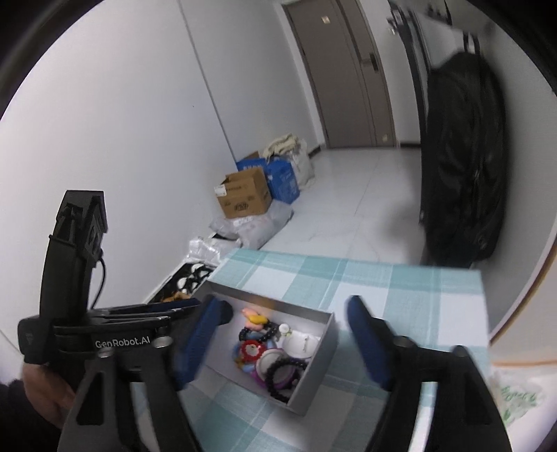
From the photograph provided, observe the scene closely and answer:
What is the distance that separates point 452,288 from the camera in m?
0.21

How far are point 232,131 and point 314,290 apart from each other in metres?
1.33

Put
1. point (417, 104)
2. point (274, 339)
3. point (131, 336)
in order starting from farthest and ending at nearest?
point (417, 104), point (274, 339), point (131, 336)

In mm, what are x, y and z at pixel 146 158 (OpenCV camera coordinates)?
(-680, -406, 841)

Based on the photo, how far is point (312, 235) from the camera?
113.0 cm

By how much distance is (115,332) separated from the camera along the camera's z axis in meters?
0.08

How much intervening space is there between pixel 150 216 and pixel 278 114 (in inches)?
54.63

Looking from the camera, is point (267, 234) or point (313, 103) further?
point (313, 103)

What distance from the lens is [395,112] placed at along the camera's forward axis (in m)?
1.71

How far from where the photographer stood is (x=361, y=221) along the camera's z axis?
110.9 cm

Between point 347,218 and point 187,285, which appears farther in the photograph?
point 347,218

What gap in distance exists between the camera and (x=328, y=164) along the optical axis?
6.396ft

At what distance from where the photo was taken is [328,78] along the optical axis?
1.80m

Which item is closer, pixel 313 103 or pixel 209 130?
pixel 209 130

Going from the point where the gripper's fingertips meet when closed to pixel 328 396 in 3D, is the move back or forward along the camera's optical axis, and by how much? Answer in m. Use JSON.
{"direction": "forward", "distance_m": 0.042}

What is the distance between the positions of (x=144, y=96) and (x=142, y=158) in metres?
0.34

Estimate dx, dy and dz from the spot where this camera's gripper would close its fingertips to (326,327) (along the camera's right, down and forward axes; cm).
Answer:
(3.6, 4.0, 4.7)

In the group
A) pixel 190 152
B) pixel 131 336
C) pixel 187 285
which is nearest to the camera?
pixel 131 336

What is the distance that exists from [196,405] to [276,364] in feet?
0.39

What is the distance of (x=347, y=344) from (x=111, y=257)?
1034 mm

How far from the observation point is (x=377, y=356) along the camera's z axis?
0.240ft

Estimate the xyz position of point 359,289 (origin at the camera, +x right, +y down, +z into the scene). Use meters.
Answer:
(0.103, 0.066, 0.275)

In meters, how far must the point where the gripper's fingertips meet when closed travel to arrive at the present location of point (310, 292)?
0.17

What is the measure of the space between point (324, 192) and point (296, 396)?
1461mm

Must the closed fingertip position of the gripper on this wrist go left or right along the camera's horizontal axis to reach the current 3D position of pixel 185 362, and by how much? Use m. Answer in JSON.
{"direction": "left", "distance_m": 0.039}

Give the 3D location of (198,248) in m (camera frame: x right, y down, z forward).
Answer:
(-0.457, 0.042, 1.091)

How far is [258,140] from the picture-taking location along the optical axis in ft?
4.96
